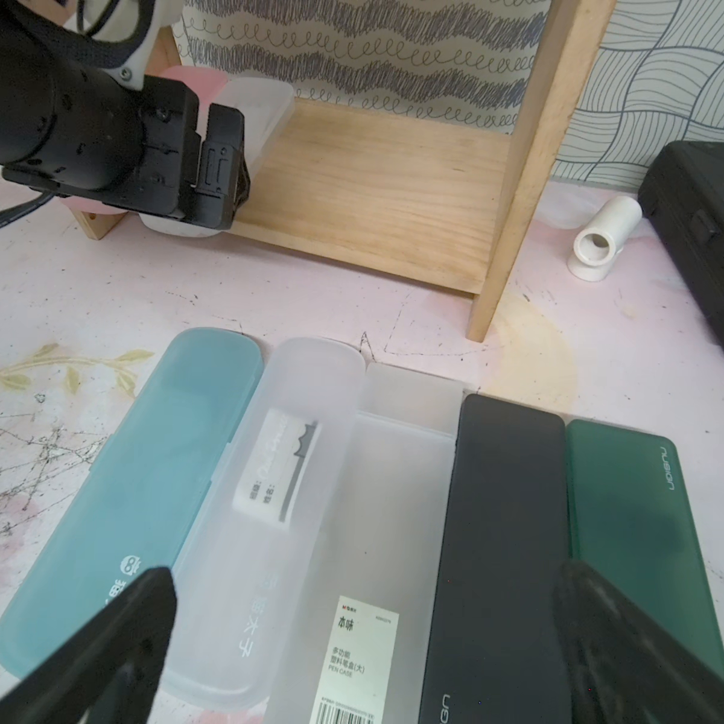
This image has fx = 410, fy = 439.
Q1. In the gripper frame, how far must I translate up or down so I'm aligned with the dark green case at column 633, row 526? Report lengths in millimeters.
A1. 104 millimeters down

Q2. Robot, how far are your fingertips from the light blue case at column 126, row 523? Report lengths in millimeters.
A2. 212 millimeters

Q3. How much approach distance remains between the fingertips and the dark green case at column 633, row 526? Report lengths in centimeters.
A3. 11.1 centimeters

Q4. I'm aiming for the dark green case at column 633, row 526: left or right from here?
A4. right

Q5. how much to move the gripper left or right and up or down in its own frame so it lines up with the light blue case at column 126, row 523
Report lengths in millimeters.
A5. 143 millimeters left / 108 millimeters down

